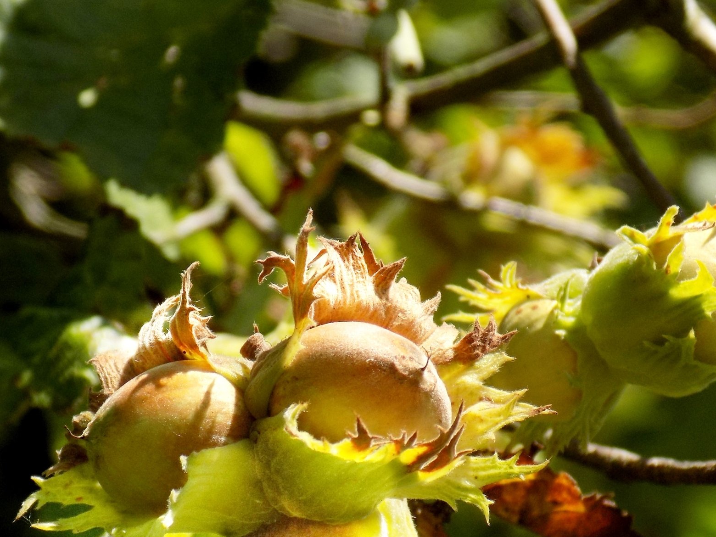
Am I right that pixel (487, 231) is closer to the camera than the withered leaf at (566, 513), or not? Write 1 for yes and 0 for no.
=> 0
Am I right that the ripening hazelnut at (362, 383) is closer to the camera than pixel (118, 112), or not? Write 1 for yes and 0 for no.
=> 1
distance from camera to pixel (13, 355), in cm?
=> Close to 15.9 centimeters.
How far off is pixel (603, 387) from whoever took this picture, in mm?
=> The depth is 141 millimeters.
